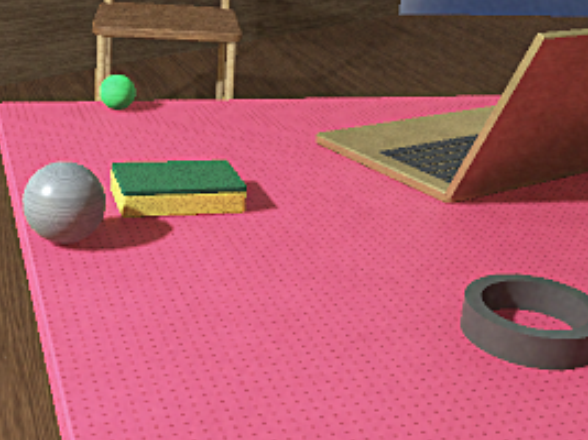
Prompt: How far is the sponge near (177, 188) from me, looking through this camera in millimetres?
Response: 858 millimetres.

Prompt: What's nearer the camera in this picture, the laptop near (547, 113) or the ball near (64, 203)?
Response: The ball, it seems.

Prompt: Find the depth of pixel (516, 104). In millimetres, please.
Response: 886 millimetres from the camera.

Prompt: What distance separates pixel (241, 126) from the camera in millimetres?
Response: Roughly 1136 millimetres from the viewpoint.

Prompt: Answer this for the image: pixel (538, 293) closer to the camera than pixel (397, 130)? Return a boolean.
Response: True

